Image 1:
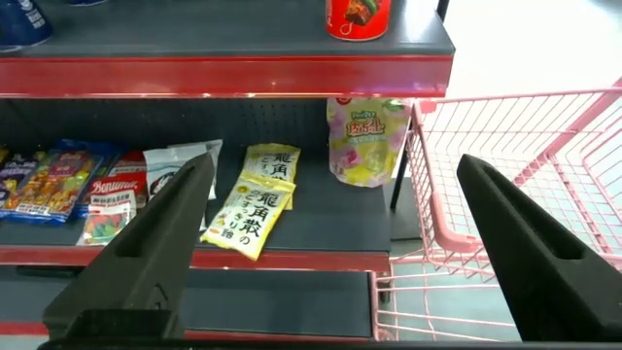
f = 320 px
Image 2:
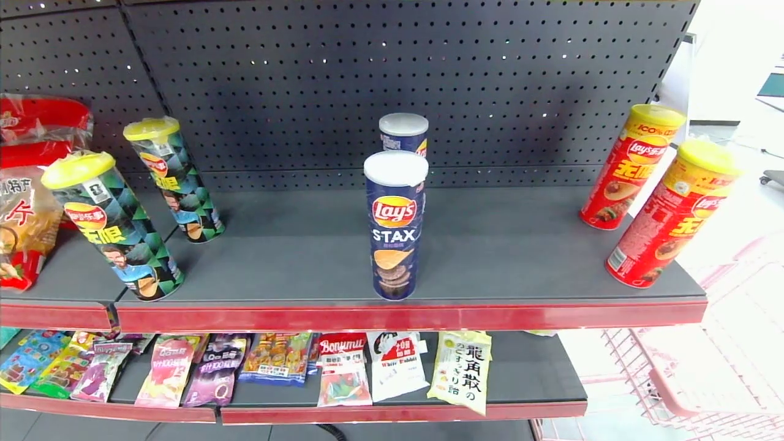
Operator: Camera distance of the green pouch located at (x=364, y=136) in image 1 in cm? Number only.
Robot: 66.9
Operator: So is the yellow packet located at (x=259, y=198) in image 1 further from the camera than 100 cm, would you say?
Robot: No
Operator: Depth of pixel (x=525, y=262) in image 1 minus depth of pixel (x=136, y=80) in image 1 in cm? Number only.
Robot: -24.7
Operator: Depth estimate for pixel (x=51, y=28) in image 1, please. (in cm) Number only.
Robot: 35.9
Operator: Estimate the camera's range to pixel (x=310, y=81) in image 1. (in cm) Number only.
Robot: 32.0
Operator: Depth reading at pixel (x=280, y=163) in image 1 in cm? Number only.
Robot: 75.6
